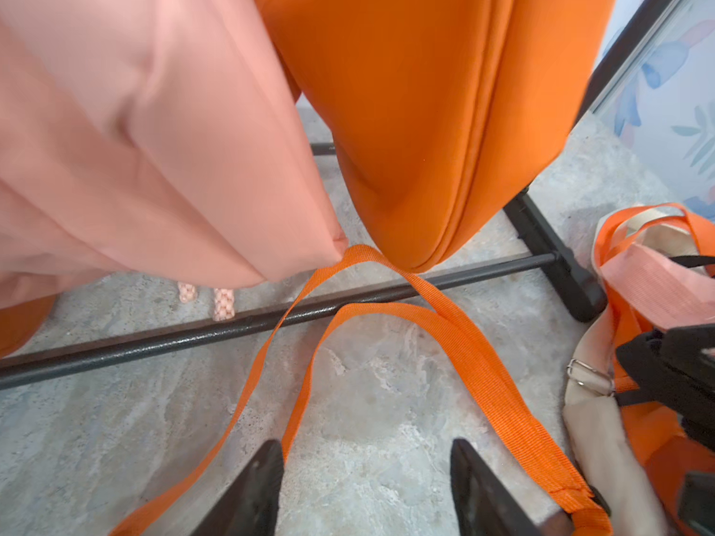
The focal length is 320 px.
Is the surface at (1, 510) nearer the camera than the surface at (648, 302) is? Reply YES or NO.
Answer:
YES
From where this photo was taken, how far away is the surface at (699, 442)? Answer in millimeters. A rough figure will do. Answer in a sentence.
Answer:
It's roughly 189 mm from the lens.
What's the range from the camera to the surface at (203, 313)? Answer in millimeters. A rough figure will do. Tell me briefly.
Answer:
Somewhere near 258 mm.
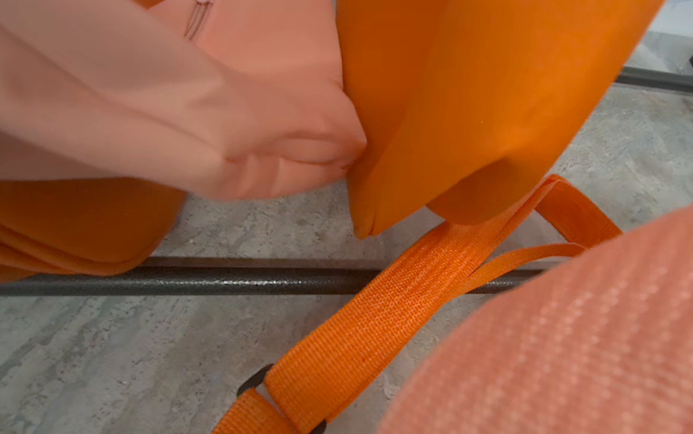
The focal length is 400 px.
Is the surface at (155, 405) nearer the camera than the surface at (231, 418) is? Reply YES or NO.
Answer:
NO
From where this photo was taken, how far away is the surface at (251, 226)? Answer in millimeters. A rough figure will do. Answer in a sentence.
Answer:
It's roughly 237 mm from the lens.
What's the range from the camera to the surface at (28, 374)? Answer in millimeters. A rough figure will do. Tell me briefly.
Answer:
Somewhere near 191 mm.
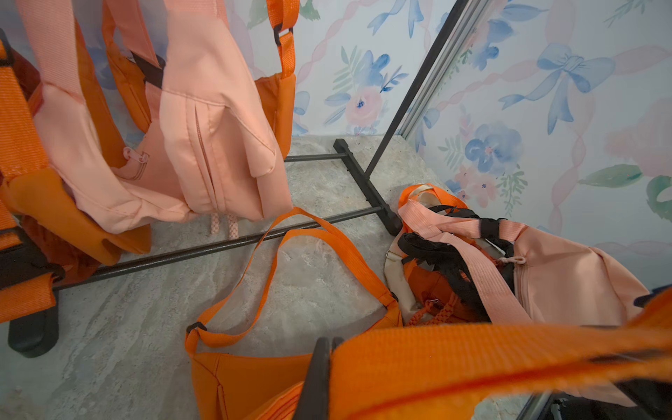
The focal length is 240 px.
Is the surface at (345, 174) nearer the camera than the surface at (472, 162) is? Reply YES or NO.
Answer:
YES
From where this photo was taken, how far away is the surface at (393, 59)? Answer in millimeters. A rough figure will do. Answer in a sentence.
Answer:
It's roughly 667 mm from the lens.
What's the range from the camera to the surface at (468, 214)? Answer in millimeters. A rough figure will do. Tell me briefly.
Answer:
Somewhere near 570 mm.
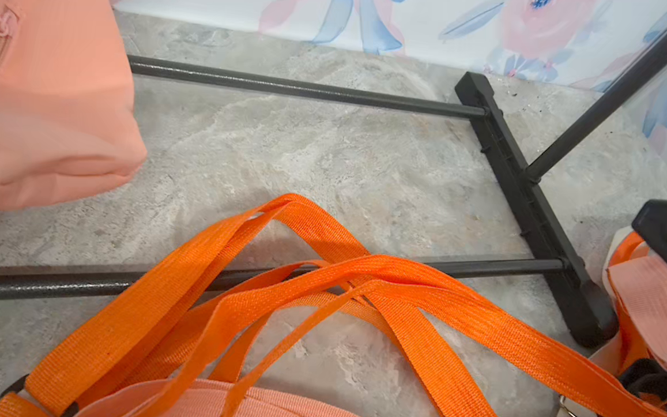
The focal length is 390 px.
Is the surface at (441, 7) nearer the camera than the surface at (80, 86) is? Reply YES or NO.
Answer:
NO
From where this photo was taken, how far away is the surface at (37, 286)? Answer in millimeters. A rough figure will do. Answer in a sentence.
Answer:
It's roughly 209 mm from the lens.
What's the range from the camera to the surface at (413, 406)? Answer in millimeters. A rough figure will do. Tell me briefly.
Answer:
Somewhere near 259 mm.
